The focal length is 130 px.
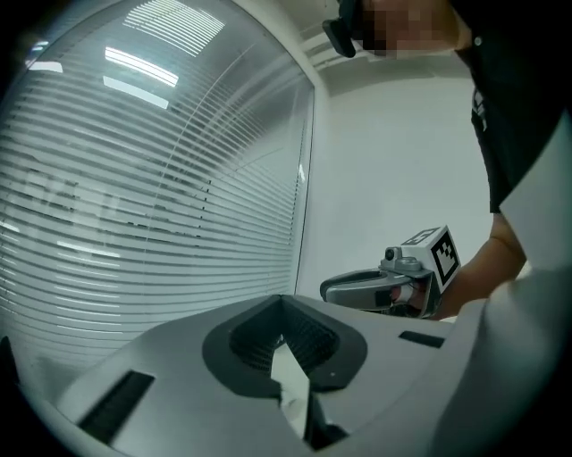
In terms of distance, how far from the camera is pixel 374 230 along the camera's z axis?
1.981ft

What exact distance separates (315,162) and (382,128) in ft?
1.915

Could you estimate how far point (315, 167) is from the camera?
766 millimetres

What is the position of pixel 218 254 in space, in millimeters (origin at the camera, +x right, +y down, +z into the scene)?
(-185, 73, 346)

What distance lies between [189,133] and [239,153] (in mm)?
160

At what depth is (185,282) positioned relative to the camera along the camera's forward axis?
0.270 metres

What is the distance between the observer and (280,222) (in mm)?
558

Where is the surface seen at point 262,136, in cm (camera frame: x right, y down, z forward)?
(-8.9, -35.3, 45.1)

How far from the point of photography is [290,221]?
2.016 ft

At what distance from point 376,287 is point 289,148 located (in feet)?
2.157

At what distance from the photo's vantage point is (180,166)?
0.254 metres

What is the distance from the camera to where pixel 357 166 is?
70.1 cm

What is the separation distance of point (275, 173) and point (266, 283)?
0.436 m

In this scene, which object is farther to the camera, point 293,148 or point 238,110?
point 293,148

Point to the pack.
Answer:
(292,381)

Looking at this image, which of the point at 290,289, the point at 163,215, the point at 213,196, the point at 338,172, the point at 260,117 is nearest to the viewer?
the point at 163,215

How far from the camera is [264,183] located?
47.4 centimetres

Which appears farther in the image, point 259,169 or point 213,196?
point 259,169
